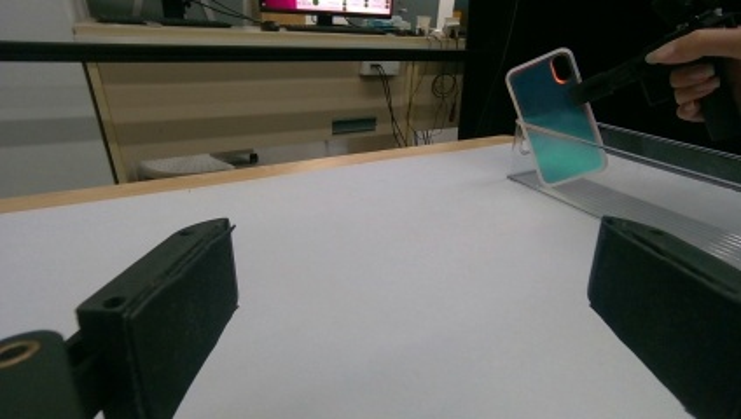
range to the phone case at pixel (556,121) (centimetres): 43.5
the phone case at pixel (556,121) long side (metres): 0.143
